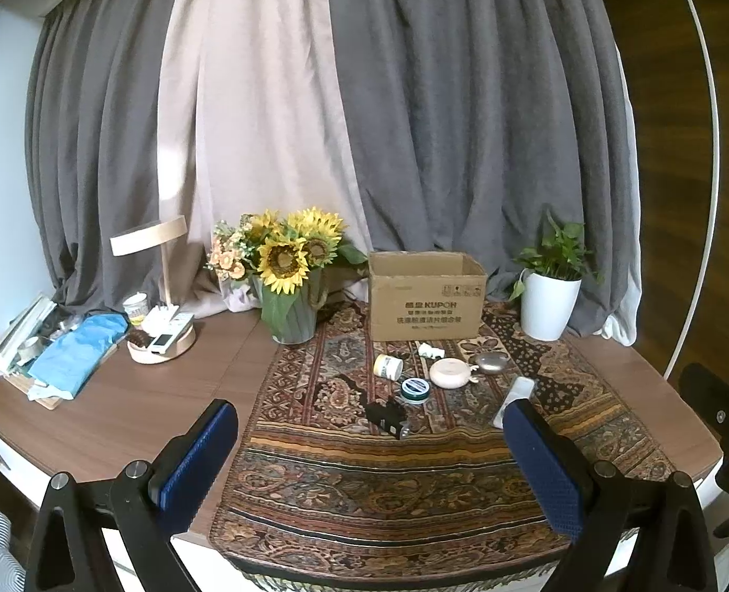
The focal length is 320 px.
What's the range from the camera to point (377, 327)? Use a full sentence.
The distance between the lens and point (377, 327) is 64.2 centimetres.
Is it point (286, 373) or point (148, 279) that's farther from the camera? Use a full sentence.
Between point (286, 373) and point (148, 279), the one lying at greater depth is point (148, 279).
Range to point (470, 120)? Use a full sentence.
The image puts point (470, 120) at a depth of 60.1 centimetres.
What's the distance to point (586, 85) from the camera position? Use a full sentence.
The distance between the lens and point (586, 85) is 44.7 centimetres.
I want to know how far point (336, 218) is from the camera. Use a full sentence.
The image puts point (336, 218) at a depth of 63.1 centimetres.
